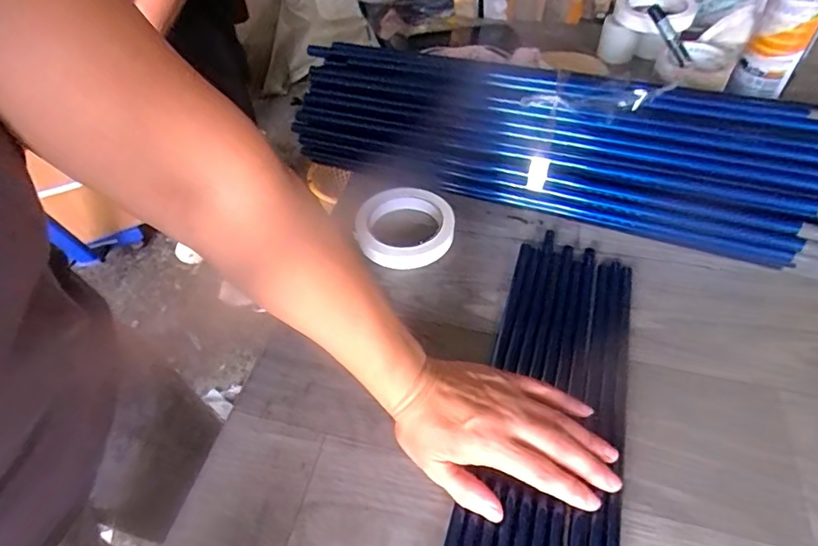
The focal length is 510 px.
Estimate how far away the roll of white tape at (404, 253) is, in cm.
52.0
